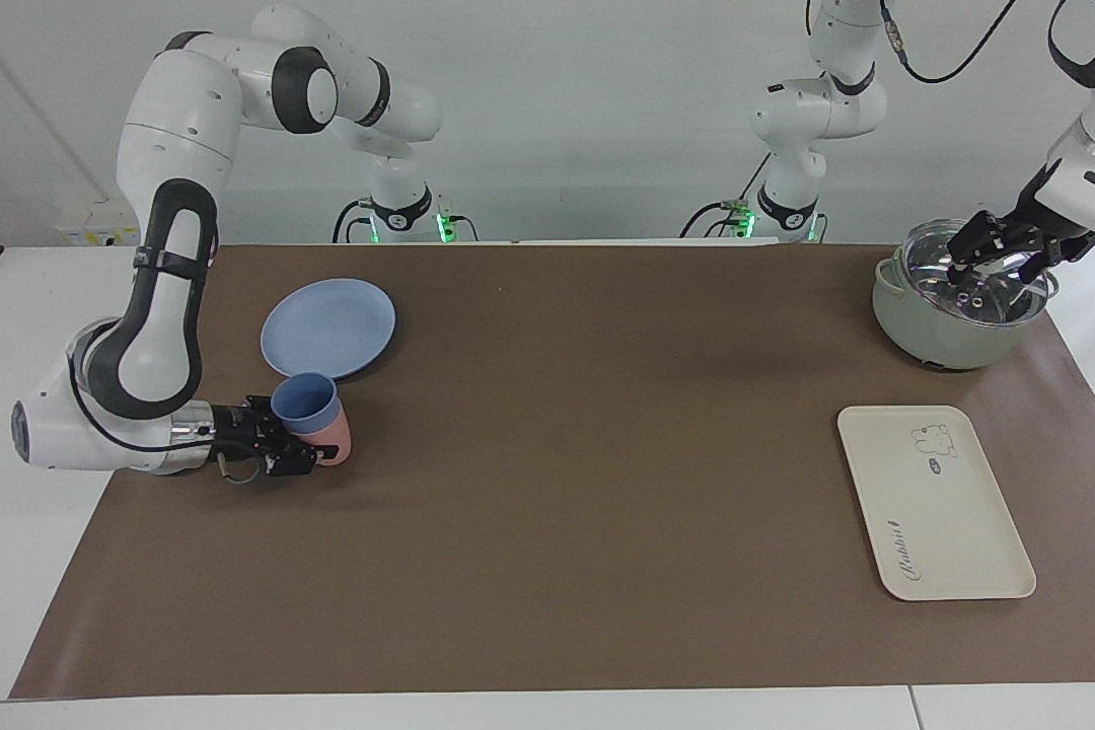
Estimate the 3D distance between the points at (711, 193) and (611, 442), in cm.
120.2
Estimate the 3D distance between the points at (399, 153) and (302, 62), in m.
0.424
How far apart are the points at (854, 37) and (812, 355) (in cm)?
51.6
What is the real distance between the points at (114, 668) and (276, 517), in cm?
24.8
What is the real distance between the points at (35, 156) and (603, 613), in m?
1.994
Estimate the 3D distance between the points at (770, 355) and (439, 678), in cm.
72.3
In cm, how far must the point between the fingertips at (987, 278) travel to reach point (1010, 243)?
8.2
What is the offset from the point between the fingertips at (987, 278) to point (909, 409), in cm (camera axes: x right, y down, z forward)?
4.8, 17.6, 28.1
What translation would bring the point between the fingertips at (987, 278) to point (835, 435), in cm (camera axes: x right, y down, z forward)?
-8.4, 21.6, 25.4
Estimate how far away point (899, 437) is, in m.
0.998
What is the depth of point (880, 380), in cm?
106.9
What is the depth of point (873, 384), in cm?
106.4
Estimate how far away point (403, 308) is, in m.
1.140
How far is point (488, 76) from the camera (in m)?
1.602
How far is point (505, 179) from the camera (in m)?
1.855
